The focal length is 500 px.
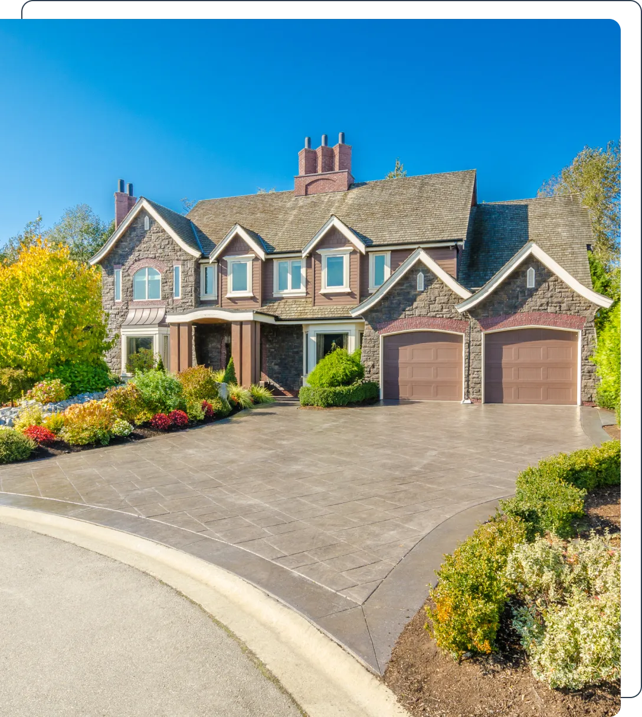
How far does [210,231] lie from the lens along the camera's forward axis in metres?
24.7

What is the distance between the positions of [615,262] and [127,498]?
1927cm

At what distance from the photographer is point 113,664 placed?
3.24 meters

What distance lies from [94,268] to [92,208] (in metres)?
26.9

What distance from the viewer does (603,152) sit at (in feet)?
92.3

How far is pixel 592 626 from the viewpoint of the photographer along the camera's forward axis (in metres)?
2.71

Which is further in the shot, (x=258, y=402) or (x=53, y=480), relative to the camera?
(x=258, y=402)

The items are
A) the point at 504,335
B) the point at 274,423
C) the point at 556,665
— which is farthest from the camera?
the point at 504,335

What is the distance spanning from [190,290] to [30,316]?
9.67 metres

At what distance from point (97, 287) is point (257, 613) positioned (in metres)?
14.4

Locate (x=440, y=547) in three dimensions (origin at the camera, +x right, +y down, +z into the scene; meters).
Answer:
(1.14, 1.80, 4.82)

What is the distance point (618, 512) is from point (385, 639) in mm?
3596

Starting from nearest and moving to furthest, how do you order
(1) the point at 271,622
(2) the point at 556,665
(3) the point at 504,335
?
(2) the point at 556,665 < (1) the point at 271,622 < (3) the point at 504,335

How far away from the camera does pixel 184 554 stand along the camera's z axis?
4.84 metres

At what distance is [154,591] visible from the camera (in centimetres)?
426

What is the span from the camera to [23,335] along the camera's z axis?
538 inches

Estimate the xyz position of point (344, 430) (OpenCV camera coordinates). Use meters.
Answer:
(0.59, 1.76, 12.38)

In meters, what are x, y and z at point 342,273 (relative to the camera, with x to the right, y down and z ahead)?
(0.92, -3.60, 21.44)

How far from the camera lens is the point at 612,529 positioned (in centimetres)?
498

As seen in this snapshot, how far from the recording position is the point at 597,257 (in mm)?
22484

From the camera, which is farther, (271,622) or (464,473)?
(464,473)

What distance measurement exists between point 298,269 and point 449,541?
60.5ft

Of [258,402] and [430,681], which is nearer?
[430,681]
